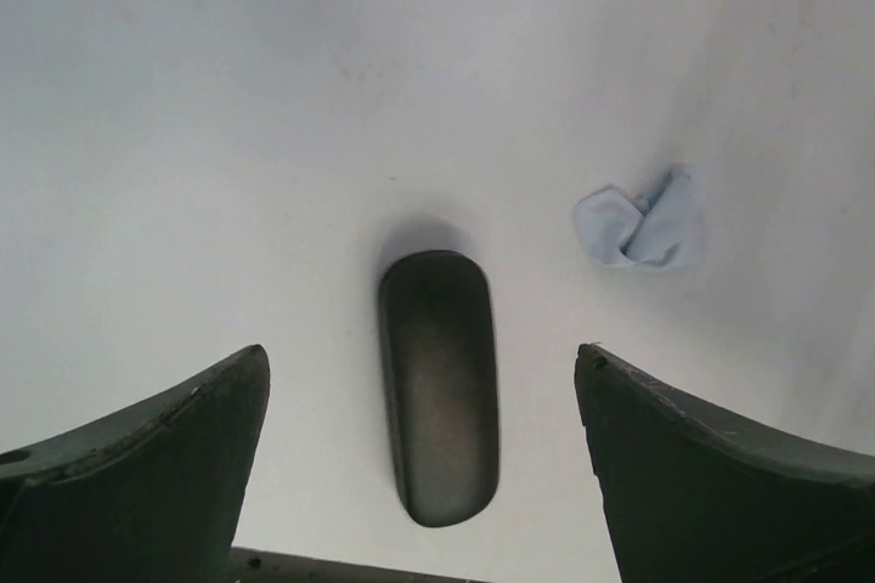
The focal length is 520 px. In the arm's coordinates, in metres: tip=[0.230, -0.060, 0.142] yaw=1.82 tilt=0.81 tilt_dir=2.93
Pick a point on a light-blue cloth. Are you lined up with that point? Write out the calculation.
Light-blue cloth: pixel (644, 233)
Going straight down, the gripper lands at: (310, 284)
Gap right in the picture: about 0.222 m
Gap up in the picture: about 0.022 m
Picture right, in the arm's axes = (cos(yaw), sin(yaw)) = (cos(1.82), sin(1.82)) = (-0.247, 0.969)
Picture up, in the arm's axes = (-sin(yaw), cos(yaw)) = (-0.969, -0.247)
Move = gap right * picture right + gap up * picture up = 0.222 * (-0.247, 0.969) + 0.022 * (-0.969, -0.247) = (-0.076, 0.210) m
New position = tip + move = (0.230, -0.060) + (-0.076, 0.210) = (0.154, 0.150) m
Distance to move = sqrt((-0.076)^2 + 0.210^2) = 0.223 m
Lined up (within 0.02 m)? 0.223 >= 0.02, so no
